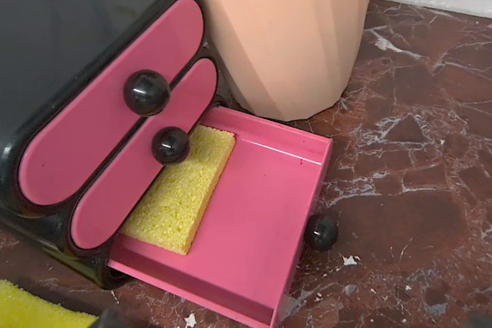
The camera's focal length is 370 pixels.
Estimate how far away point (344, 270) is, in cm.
32.7
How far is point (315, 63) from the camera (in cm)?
35.7
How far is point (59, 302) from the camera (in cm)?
32.2
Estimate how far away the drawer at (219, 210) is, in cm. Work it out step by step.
Actual size ≈ 16.9 cm
Edges: (189, 300), (251, 115)
Apparent size = √((251 - 189)² + (300 - 115)²) = 195 px
Distance = focal length · actual size / apparent size = 370 · 16.9 / 195 = 32.1 cm
